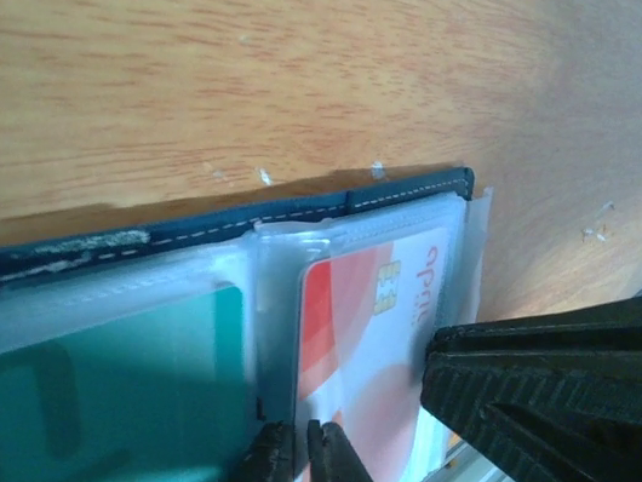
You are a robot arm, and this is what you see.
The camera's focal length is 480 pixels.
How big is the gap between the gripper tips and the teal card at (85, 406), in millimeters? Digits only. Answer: 45
